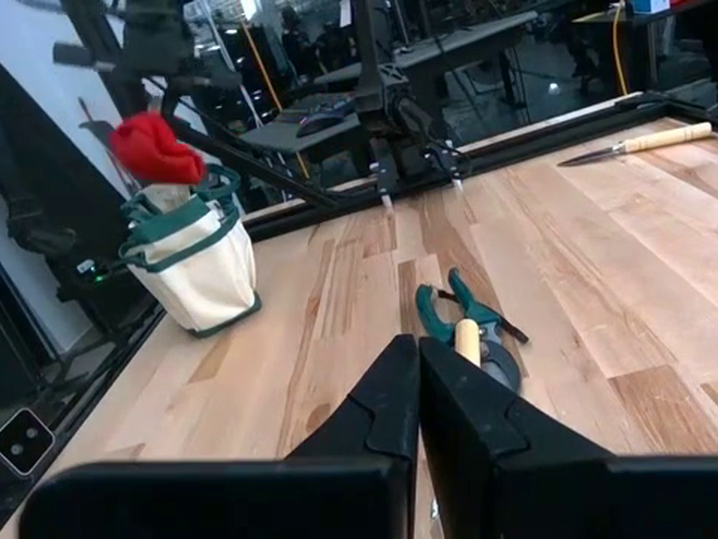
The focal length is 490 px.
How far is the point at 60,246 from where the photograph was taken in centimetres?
81.7

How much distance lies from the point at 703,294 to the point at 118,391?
53.5 cm

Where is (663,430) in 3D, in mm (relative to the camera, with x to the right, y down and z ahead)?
(166, 88, 255)

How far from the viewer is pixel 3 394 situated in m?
2.549

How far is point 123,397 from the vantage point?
0.490 m

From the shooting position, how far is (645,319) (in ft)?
1.092

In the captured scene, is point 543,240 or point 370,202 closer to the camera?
point 543,240

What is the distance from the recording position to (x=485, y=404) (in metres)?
0.070

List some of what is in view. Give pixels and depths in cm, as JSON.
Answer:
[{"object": "bag", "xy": [195, 262], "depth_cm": 50.3}, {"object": "glove", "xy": [156, 147], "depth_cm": 50.0}]

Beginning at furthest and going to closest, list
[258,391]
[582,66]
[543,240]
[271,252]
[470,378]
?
[582,66] → [271,252] → [543,240] → [258,391] → [470,378]

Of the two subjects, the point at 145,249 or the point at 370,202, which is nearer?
the point at 145,249

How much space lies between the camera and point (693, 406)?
0.855 feet

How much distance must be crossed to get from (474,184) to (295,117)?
0.892m

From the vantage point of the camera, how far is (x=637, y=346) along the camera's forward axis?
0.313 m

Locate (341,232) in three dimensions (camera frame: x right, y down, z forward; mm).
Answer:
(-24, -52, 692)

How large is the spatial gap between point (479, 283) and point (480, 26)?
45.79 inches

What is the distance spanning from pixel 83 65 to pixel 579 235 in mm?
522

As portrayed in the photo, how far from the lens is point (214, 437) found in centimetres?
38.4
